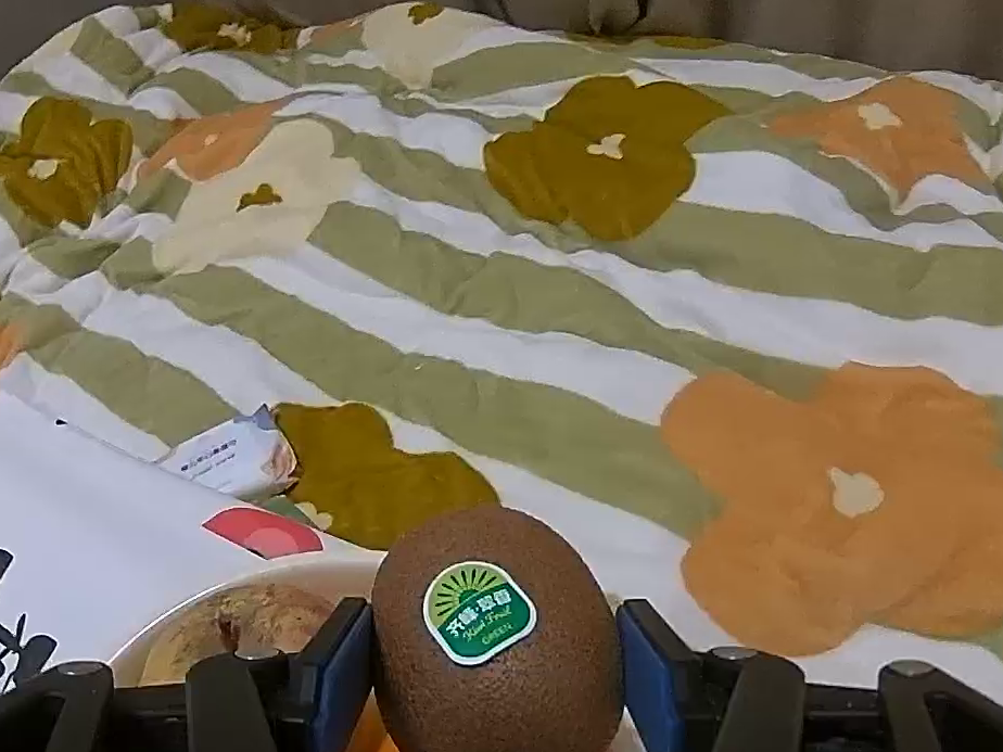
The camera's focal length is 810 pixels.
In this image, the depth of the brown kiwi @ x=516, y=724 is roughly 121mm.
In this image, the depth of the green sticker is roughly 127mm.
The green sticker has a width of 16mm.
